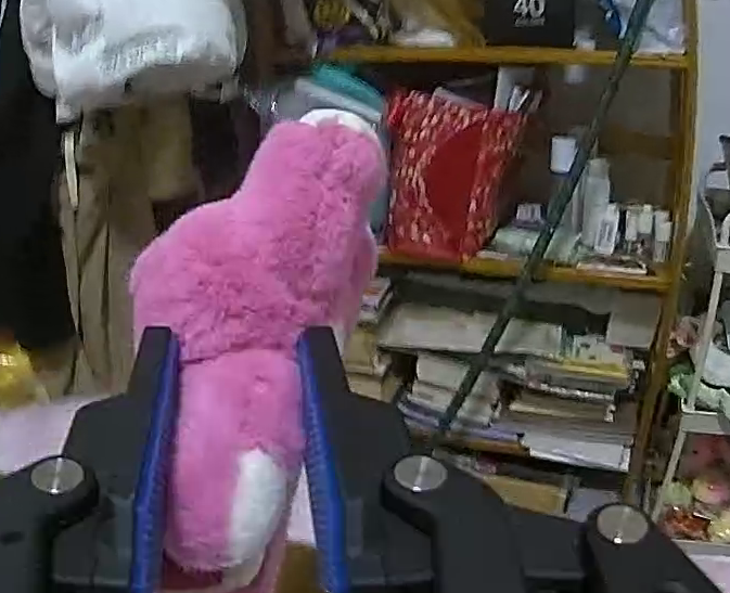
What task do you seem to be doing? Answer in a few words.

Gripping and holding a plush toy

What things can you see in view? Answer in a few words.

Pink plush toy, shelves, red bag, books, bottles, hanging clothes

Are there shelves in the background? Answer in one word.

Yes

Depth reading at pixel [553, 77]?

I'd say 115.3 cm.

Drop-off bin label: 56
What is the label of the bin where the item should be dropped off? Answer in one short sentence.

The item should go in the bin labeled 56.

